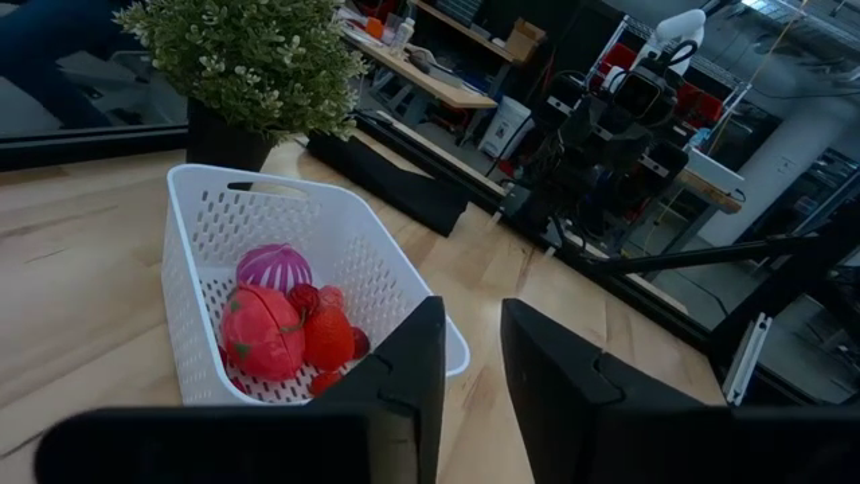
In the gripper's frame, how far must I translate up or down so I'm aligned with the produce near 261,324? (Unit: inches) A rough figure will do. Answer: It's 3 in down.
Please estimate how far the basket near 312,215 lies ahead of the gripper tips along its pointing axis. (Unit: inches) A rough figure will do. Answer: 10 in in the pointing direction.
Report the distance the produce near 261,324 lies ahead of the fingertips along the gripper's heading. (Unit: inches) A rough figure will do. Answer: About 5 in, forward only.
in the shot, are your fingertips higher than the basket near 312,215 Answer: No.
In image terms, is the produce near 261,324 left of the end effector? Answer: Yes.
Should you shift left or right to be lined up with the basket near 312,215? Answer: I'm going with left.
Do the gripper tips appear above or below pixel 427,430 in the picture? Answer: The gripper tips appear above pixel 427,430 in the picture.
